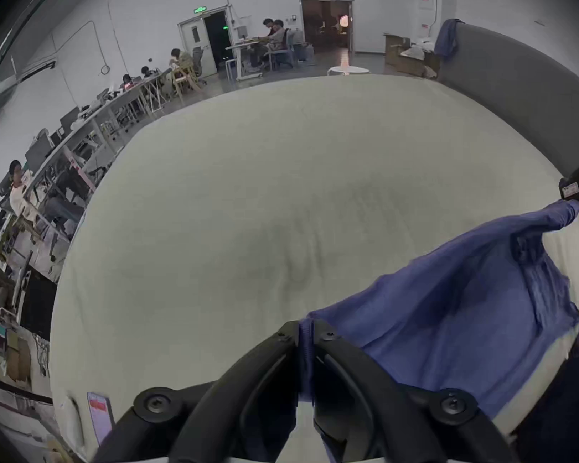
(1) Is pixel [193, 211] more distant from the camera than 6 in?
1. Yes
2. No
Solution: 1
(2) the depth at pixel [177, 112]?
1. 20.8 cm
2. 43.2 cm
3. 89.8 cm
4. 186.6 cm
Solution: 3
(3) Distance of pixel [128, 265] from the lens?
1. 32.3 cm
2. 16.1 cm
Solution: 1
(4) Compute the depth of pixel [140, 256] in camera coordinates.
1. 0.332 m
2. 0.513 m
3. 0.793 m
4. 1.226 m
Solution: 1
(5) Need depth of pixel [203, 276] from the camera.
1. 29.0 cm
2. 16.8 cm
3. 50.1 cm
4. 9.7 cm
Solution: 1
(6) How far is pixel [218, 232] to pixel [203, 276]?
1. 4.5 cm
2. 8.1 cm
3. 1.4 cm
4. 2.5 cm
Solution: 2
